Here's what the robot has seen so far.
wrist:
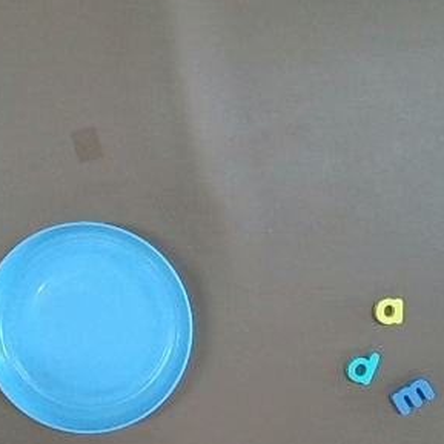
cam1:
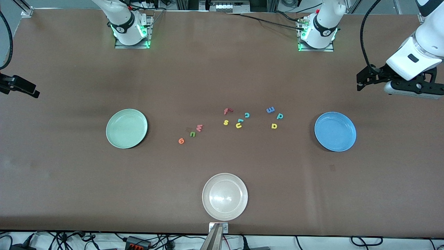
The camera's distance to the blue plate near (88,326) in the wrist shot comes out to 572 mm.
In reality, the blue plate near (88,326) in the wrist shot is 200 mm wide.
